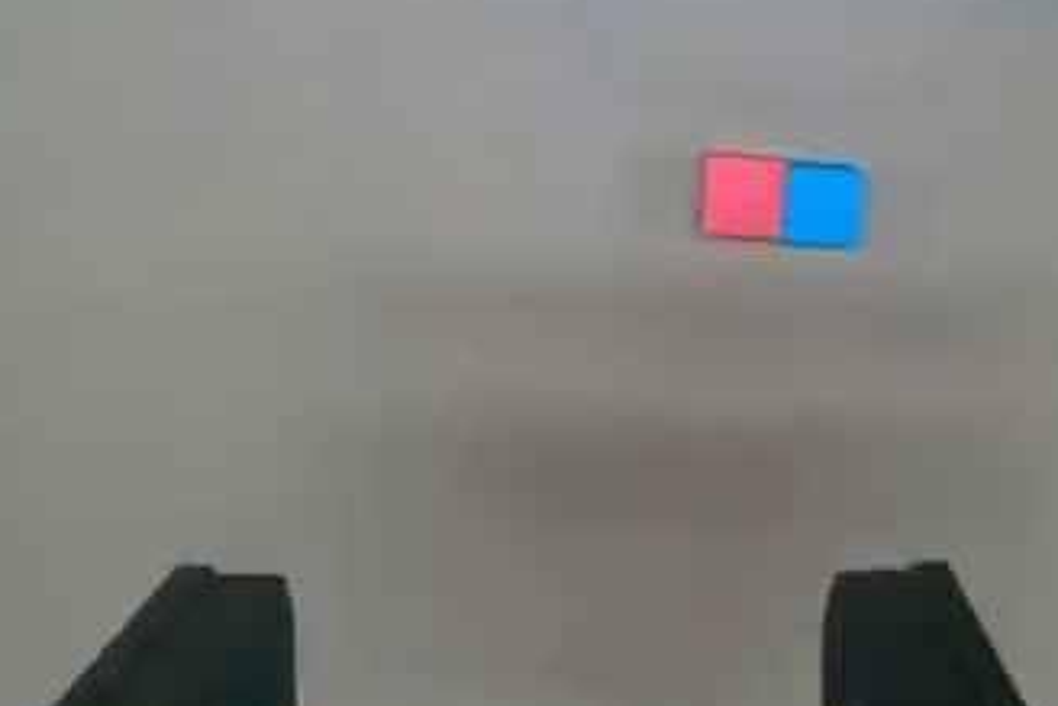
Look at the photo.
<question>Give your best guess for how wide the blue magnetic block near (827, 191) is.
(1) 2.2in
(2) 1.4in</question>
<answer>(2) 1.4in</answer>
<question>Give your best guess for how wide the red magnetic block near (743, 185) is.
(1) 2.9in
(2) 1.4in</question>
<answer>(2) 1.4in</answer>
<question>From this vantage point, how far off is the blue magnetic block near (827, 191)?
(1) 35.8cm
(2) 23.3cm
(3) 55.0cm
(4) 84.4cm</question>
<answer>(3) 55.0cm</answer>
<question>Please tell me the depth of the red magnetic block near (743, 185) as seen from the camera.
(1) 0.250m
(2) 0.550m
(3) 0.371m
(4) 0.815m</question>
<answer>(2) 0.550m</answer>
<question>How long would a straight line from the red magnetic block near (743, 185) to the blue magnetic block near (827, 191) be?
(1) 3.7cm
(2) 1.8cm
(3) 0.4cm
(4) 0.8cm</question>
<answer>(1) 3.7cm</answer>
